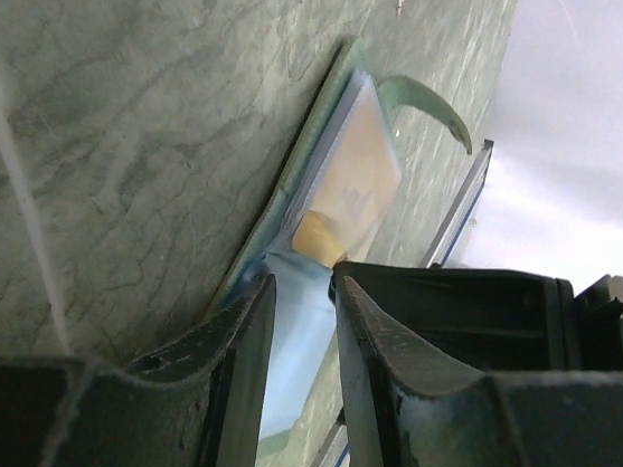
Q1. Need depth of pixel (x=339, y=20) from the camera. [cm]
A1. Estimated at 13.7 cm.

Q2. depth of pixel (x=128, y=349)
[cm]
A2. About 10.8 cm from the camera.

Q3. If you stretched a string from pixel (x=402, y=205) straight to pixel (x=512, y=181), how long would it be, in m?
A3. 0.381 m

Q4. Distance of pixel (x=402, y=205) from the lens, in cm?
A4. Looks like 28.5 cm.

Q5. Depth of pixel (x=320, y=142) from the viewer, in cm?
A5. Depth: 14.8 cm.

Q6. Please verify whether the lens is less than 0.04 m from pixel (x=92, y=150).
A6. no

